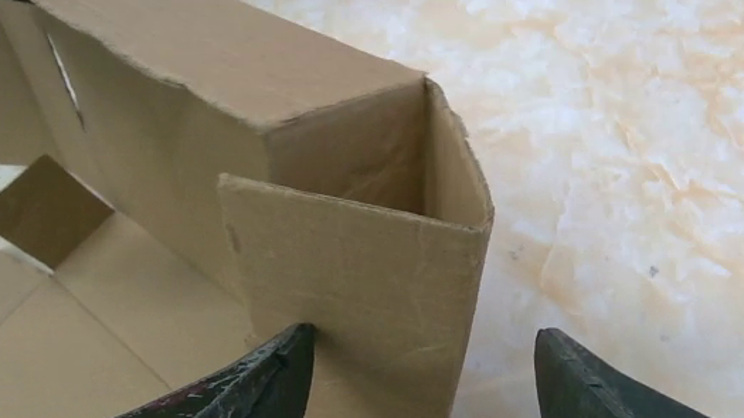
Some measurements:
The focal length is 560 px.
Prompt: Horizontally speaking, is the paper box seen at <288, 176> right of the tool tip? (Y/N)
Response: N

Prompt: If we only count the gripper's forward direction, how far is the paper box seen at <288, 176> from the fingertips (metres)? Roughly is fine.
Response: I'd say 0.02 m.

